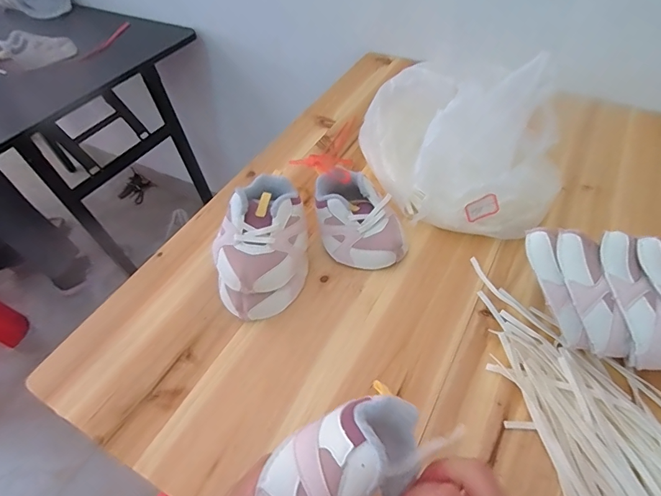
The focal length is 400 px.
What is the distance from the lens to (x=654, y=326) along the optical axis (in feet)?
1.03

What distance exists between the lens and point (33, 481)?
1.15 m

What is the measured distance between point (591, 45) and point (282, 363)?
70.0cm

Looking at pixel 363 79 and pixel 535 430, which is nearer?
pixel 535 430

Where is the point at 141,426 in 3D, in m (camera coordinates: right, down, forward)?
(-0.177, 0.170, 0.401)

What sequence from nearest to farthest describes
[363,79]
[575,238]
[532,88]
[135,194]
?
[575,238]
[532,88]
[363,79]
[135,194]

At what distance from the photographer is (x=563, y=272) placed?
34.2 centimetres

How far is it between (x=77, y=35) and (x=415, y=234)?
1.34 m

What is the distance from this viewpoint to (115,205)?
1.85 m

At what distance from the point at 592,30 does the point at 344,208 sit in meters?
0.54

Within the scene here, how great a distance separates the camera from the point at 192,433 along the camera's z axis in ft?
1.28

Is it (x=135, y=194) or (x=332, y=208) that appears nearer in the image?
(x=332, y=208)

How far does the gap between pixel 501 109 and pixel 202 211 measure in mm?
406

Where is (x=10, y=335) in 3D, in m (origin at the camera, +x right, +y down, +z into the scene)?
(-1.016, 0.282, 1.387)

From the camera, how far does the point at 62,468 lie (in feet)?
3.79

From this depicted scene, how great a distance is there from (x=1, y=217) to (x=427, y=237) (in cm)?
161.0

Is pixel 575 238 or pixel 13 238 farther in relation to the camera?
pixel 13 238

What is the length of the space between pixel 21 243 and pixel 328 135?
58.49 inches

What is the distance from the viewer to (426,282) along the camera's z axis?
464mm

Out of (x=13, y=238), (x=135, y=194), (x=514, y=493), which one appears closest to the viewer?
(x=514, y=493)

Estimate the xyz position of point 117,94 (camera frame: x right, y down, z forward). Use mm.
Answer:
(-537, -392, 1081)

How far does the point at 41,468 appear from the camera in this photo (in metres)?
1.16

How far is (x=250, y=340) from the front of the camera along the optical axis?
443 millimetres
